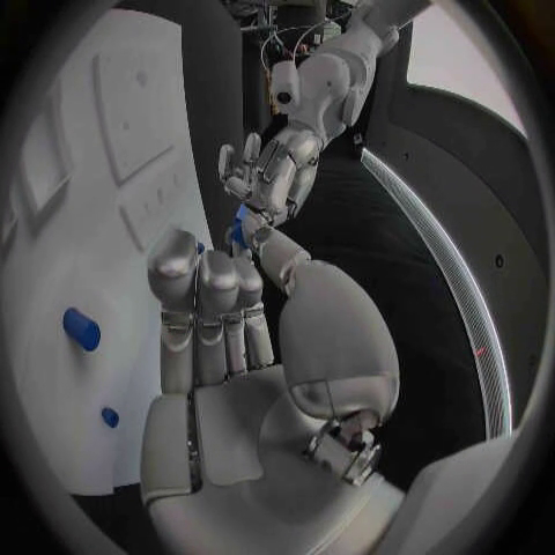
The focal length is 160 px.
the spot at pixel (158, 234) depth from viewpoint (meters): 0.161
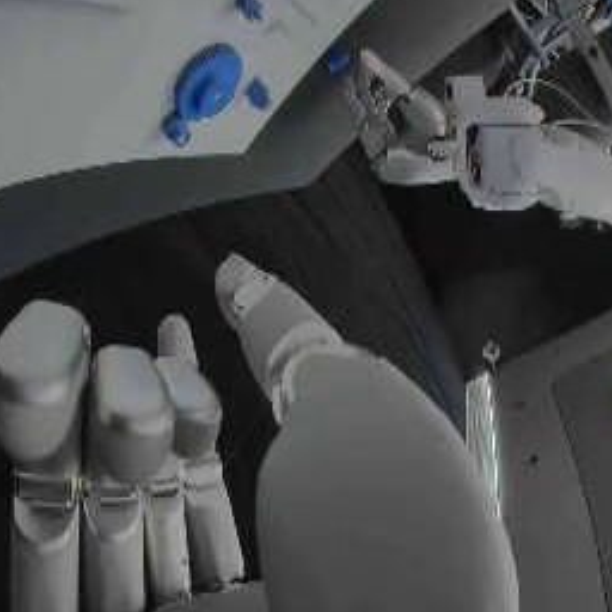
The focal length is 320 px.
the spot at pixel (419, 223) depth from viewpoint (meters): 2.604
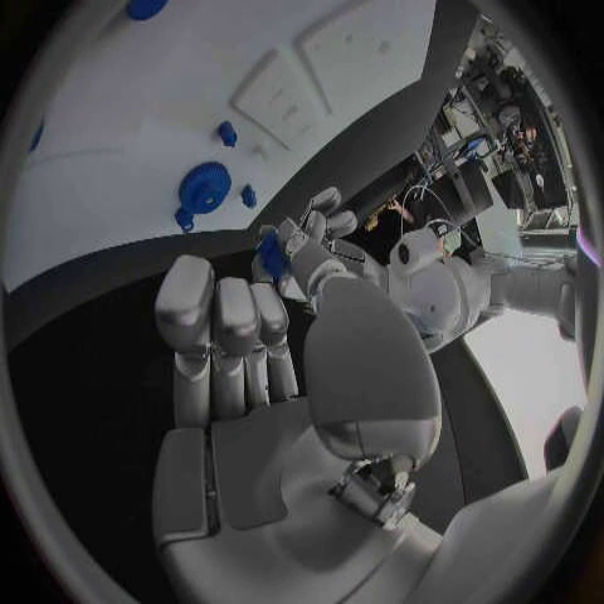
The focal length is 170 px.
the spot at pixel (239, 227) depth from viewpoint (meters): 0.307
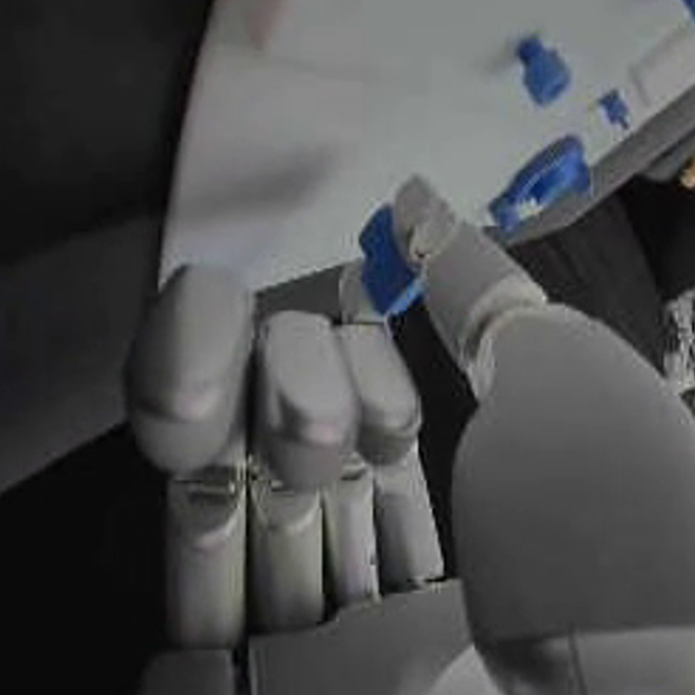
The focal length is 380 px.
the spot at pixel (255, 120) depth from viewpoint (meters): 0.090
